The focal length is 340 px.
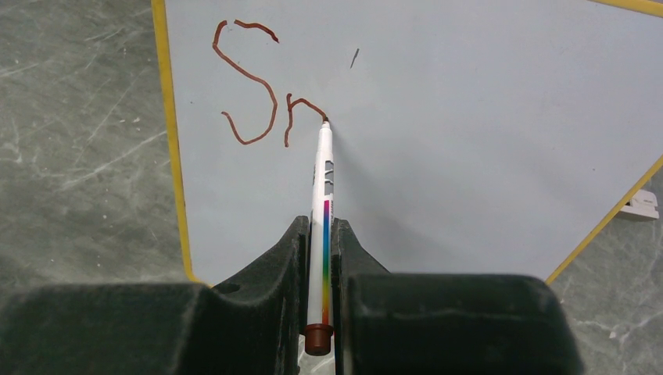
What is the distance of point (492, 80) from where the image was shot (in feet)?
0.68

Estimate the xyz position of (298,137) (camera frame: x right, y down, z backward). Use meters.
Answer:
(-0.026, -0.032, -0.220)

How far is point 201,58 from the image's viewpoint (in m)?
0.19

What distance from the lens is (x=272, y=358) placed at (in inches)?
2.46

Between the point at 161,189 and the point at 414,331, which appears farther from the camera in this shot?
the point at 161,189

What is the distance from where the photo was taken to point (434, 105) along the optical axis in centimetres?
21.4

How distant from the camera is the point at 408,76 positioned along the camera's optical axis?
201 millimetres

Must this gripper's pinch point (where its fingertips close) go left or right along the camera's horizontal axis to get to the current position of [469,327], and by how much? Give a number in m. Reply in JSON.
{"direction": "right", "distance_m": 0.018}

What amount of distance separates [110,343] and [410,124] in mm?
209

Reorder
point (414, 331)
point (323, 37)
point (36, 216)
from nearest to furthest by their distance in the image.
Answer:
point (414, 331) → point (323, 37) → point (36, 216)

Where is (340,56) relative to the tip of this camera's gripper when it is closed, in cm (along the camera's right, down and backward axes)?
(0.7, -9.2, -4.2)

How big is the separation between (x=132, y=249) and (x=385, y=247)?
237 millimetres

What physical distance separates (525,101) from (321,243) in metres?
0.17

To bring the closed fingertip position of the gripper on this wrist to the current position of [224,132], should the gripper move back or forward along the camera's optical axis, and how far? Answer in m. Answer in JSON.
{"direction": "forward", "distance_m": 0.065}

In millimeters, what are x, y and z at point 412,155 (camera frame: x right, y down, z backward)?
(52, -21, -236)

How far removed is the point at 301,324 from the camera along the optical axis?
10.3cm

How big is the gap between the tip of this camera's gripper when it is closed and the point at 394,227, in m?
0.14

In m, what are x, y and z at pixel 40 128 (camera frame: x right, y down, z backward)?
(-0.291, -0.056, -0.327)

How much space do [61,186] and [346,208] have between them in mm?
276

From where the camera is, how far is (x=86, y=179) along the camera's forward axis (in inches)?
12.80

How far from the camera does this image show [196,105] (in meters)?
0.20

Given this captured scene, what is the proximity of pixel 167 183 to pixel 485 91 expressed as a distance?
0.983 ft

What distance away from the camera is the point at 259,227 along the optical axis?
26.6 cm

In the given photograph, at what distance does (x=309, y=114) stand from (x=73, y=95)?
287 millimetres

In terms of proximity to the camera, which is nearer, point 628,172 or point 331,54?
point 331,54

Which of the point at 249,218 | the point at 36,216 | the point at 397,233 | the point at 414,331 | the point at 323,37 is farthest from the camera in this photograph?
the point at 36,216

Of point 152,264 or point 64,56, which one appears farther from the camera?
point 64,56
